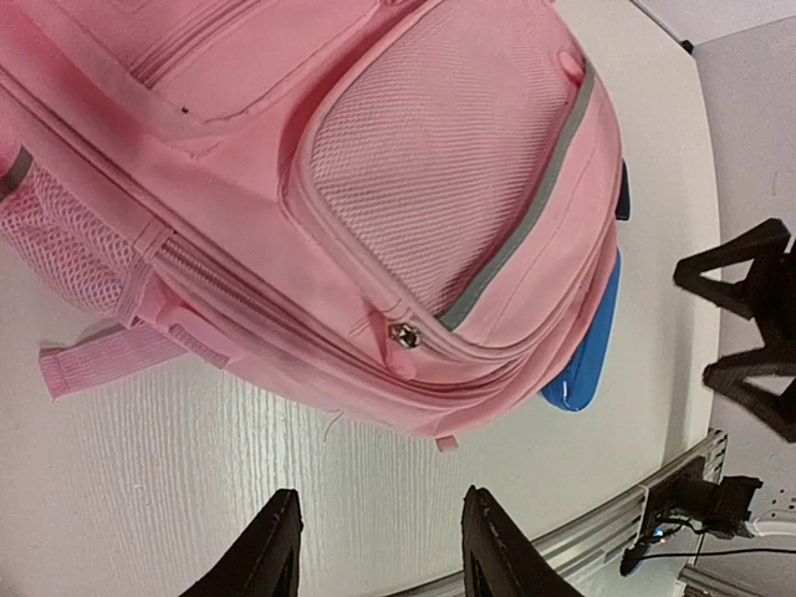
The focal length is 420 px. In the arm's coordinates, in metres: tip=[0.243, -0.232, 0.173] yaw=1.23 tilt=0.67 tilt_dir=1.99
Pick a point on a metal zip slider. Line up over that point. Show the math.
Metal zip slider: pixel (404, 335)
Where the gripper would land: (245, 374)
Offset right in the picture ≈ 0.042 m
Offset up in the picture ≈ 0.034 m
Picture right, in the arm's axes = (cos(yaw), sin(yaw)) = (cos(1.23), sin(1.23)) = (0.334, 0.942)
Picture up, in the arm's axes = (-sin(yaw), cos(yaw)) = (-0.942, 0.334)
Move = offset right * picture right + offset up * picture up = 0.042 * (0.334, 0.942) + 0.034 * (-0.942, 0.334) = (-0.018, 0.051) m
Target = tip + move = (0.243, -0.232) + (-0.018, 0.051) = (0.225, -0.181) m
Length of the move = sqrt((-0.018)^2 + 0.051^2) = 0.054 m
Lined up before moving (within 0.02 m)? 0.054 >= 0.02, so no
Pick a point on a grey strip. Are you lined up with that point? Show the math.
Grey strip: pixel (454, 316)
Where the gripper would land: (245, 374)
Offset right in the picture ≈ 0.063 m
Offset up in the picture ≈ 0.041 m
Picture right, in the arm's axes = (cos(yaw), sin(yaw)) = (cos(1.23), sin(1.23)) = (0.334, 0.942)
Picture up, in the arm's axes = (-sin(yaw), cos(yaw)) = (-0.942, 0.334)
Move = offset right * picture right + offset up * picture up = 0.063 * (0.334, 0.942) + 0.041 * (-0.942, 0.334) = (-0.018, 0.073) m
Target = tip + move = (0.243, -0.232) + (-0.018, 0.073) = (0.225, -0.159) m
Length of the move = sqrt((-0.018)^2 + 0.073^2) = 0.075 m
Lined up (within 0.02 m)? 0.075 >= 0.02, so no
